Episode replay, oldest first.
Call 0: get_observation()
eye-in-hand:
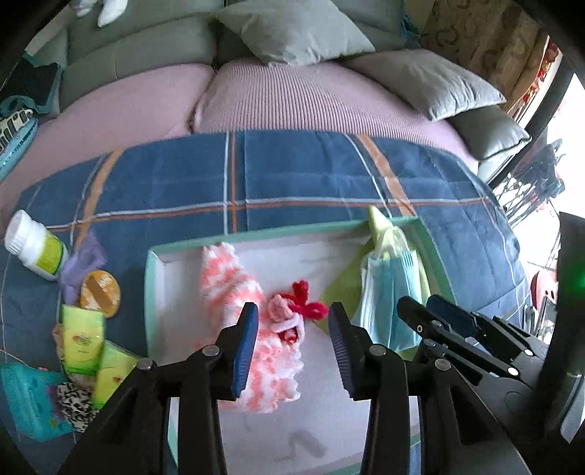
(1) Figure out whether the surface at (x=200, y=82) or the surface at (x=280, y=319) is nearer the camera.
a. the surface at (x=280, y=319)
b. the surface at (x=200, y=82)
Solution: a.
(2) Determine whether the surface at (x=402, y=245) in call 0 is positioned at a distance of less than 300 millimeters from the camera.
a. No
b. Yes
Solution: b.
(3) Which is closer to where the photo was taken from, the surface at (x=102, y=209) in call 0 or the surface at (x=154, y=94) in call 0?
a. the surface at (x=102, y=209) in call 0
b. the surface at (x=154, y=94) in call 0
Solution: a.
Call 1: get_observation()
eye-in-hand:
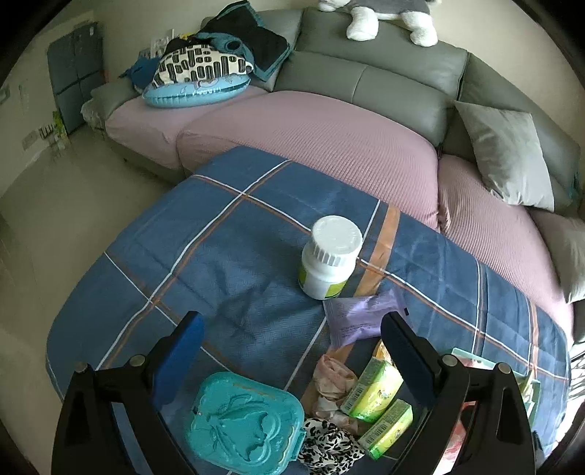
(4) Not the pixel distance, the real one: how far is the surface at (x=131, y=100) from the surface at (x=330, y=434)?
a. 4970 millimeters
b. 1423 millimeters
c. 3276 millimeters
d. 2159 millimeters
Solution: b.
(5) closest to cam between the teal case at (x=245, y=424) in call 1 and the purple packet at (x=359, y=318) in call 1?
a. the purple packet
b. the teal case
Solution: b.
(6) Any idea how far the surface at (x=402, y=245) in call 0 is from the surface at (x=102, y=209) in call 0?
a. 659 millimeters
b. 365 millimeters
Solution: b.
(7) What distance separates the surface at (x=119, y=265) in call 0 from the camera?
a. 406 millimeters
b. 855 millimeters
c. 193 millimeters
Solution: c.
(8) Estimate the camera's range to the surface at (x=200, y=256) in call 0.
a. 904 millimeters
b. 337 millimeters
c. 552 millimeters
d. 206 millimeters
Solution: d.
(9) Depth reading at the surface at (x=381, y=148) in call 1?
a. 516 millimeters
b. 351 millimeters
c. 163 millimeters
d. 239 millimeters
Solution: a.
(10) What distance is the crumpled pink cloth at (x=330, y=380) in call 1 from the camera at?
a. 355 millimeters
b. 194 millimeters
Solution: b.
